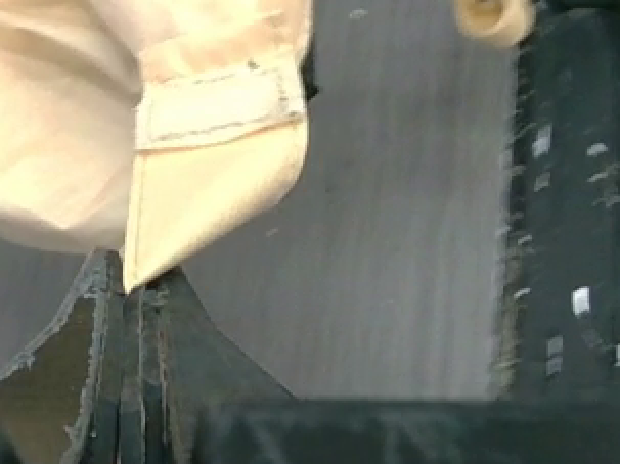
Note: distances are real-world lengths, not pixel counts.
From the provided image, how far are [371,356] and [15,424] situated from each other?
0.434m

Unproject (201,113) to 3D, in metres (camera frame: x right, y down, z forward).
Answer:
(-0.019, -0.020, 0.149)

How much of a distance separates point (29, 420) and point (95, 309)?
0.116ft

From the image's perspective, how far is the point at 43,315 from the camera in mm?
534

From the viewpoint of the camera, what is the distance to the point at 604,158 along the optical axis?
522 millimetres

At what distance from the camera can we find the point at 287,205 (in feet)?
1.771

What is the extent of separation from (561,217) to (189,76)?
39.2 centimetres

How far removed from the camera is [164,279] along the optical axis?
0.417 ft

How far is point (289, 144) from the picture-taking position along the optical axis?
146 mm

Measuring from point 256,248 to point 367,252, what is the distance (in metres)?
0.064

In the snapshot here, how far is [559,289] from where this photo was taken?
0.501m

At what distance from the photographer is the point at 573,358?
1.600 feet

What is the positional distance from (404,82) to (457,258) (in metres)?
0.117

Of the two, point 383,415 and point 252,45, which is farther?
point 252,45

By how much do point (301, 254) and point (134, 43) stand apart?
1.194 ft

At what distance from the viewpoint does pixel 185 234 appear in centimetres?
13.4

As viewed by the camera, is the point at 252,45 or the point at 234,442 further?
the point at 252,45

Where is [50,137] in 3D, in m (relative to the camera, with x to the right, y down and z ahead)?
(-0.061, -0.022, 0.200)

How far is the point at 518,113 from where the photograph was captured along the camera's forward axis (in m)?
0.542

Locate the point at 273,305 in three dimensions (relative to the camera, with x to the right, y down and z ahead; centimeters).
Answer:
(-2.3, 4.2, 51.9)
